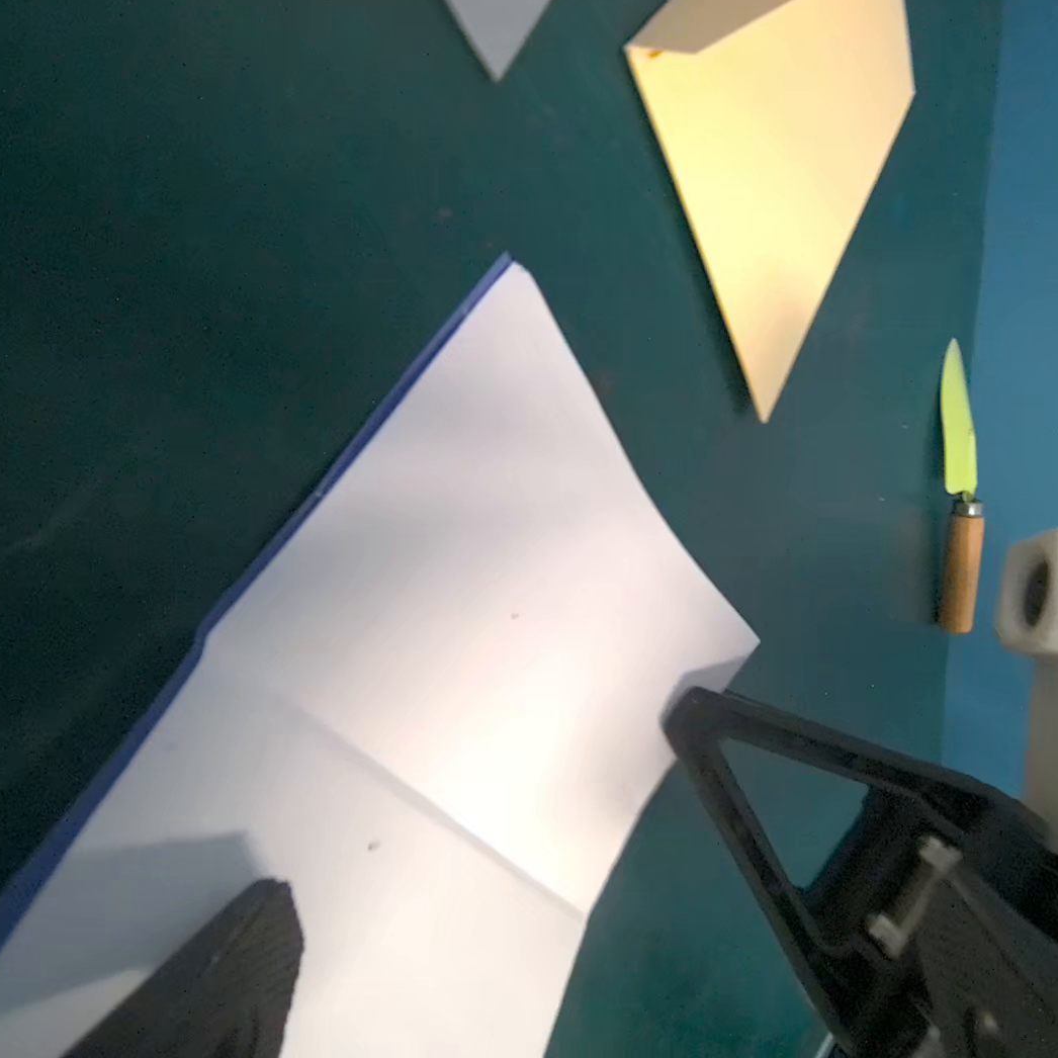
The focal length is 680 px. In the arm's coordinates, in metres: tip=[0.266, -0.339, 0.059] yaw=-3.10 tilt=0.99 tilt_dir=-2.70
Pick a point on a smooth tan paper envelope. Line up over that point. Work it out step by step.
Smooth tan paper envelope: at (768, 57)
Spot straight below the gripper: (412, 779)
Gap right in the image ≈ 0.125 m
Gap up in the image ≈ 0.152 m
Image right, in the arm's axes = (cos(yaw), sin(yaw)) = (cos(-3.10), sin(-3.10)) = (-0.999, -0.042)
Image up, in the arm's axes = (-sin(yaw), cos(yaw)) = (0.042, -0.999)
Move = gap right × image right + gap up × image up = 0.125 × (-0.999, -0.042) + 0.152 × (0.042, -0.999) = (-0.118, -0.157) m
Target = tip + move = (0.266, -0.339) + (-0.118, -0.157) = (0.148, -0.496) m
Length of the move = √((-0.118)² + (-0.157)²) = 0.196 m
Lined up before moving (within 0.02 m)? 0.196 ≥ 0.02, so no
